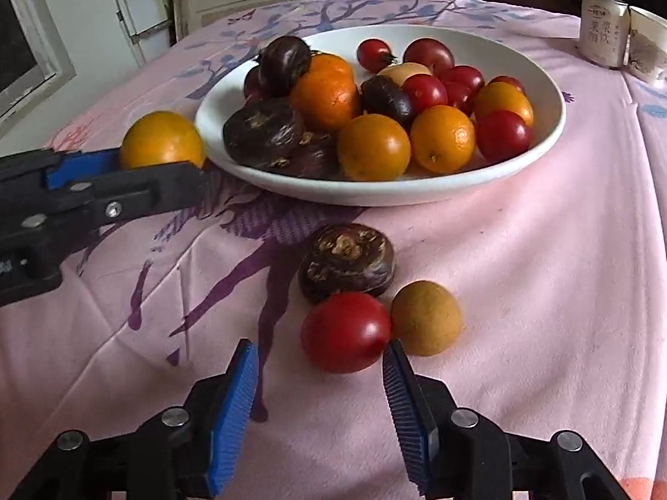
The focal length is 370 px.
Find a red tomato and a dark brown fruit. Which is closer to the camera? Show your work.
Red tomato: at (347, 333), depth ≈ 12.2 cm
Dark brown fruit: at (347, 257), depth ≈ 15.0 cm
Depths: 12.2 < 15.0
Closer: red tomato
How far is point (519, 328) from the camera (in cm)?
13.4
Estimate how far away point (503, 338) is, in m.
0.133
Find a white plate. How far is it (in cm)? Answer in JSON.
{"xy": [495, 60], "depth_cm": 24.7}
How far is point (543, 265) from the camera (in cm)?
15.1
